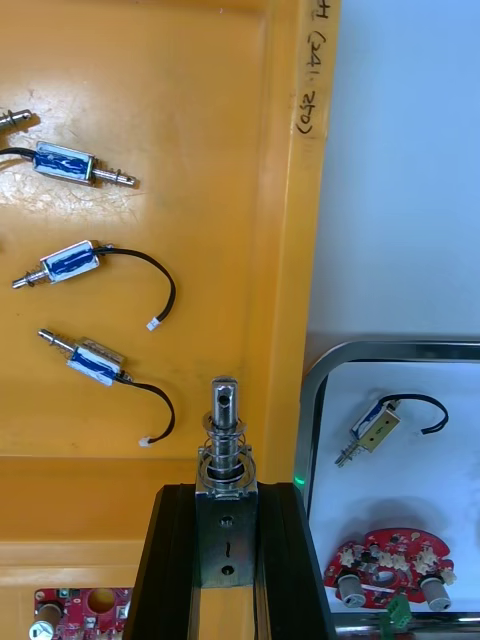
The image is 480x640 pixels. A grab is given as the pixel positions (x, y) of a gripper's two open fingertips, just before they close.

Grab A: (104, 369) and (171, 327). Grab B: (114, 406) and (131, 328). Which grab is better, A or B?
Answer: B

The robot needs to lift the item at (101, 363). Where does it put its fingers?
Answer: [[91, 394], [145, 353]]

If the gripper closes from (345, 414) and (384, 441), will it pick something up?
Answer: Yes

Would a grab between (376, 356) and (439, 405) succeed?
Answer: No

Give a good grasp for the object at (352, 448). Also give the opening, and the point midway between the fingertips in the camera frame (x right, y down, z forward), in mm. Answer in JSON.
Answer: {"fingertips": [[343, 408], [388, 442]], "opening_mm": 43, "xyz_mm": [92, 78, 264]}

